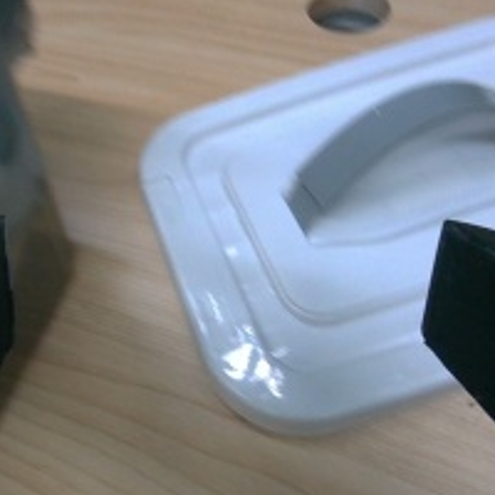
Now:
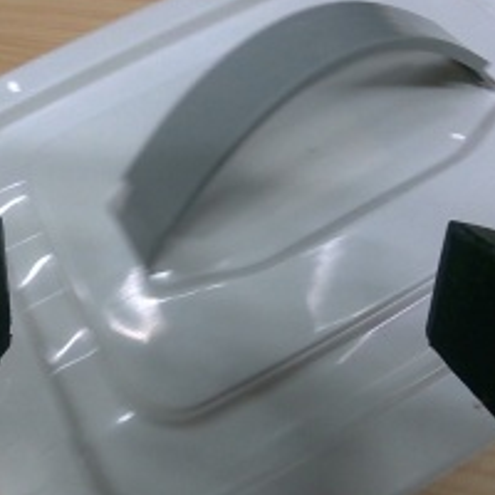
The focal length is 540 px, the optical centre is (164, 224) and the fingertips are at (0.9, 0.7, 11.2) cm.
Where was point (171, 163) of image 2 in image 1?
[323, 171]
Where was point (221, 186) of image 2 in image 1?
[356, 190]
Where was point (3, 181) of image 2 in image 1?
[209, 171]
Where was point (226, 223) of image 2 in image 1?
[358, 212]
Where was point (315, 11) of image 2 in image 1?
[434, 86]
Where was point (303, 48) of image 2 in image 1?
[426, 106]
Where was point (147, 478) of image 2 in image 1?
[292, 348]
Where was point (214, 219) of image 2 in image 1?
[350, 209]
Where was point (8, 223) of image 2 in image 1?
[213, 197]
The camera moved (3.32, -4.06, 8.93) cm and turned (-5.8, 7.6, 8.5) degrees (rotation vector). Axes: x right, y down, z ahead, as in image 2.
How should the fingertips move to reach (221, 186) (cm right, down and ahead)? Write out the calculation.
Same point in image 1: (356, 190)
Lens distortion: small
With the camera's turn undone = (356, 190) rotated by (5.8, -7.6, -8.5) degrees = (270, 115)
Shift in y = 115 − 186 = -71 px
Pixels from centre = 115 − 224 = -109 px
Depth = (focal length × move down − pixels from centre × move ahead) / shift = (540 × (-4.06) − (-109) × 8.93) / (-71) = (-2192.4 − (-973.37)) / (-71) = -1219.03 / (-71) = 17.2 cm
Right of the camera = (x − centre x) × depth / focal length = (221 − 164) × 17.2 / 540 = 1.8 cm
Down from the camera = (y − centre y) × depth / focal length = (186 − 224) × 17.2 / 540 = -1.2 cm
From the fingertips = (right, down, depth) − fingertips = (1.8, -1.2, 17.2) − (0.9, 0.7, 11.2) = (0.9, -1.9, 6.0) cm
Between the fingers? no
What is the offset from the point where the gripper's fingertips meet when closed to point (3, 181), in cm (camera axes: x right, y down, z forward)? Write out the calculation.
Same point in image 1: (209, 171)
Lens distortion: small
With the camera's turn undone = (209, 171) rotated by (5.8, -7.6, -8.5) degrees = (125, 114)
Shift in x = 125 − 3 = 122 px
Pixels from centre = 125 − 164 = -39 px
Depth = (focal length × move right − pixels from centre × move ahead) / shift = (540 × 3.32 − (-39) × 8.93) / 122 = (1792.8 − (-348.27)) / 122 = 2141.07 / 122 = 17.5 cm
Right of the camera = (x − centre x) × depth / focal length = (3 − 164) × 17.5 / 540 = -5.2 cm
Down from the camera = (y − centre y) × depth / focal length = (181 − 224) × 17.5 / 540 = -1.4 cm
From the fingertips = (right, down, depth) − fingertips = (-5.2, -1.4, 17.5) − (0.9, 0.7, 11.2) = (-6.1, -2.1, 6.3) cm
Between the fingers? no
